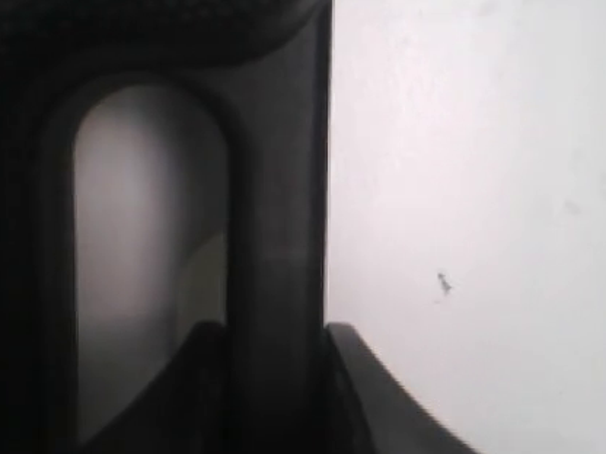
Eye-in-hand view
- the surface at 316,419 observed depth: 8.5 cm
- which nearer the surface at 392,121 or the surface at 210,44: the surface at 210,44
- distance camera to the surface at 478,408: 14.9 cm
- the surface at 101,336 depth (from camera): 13.0 cm
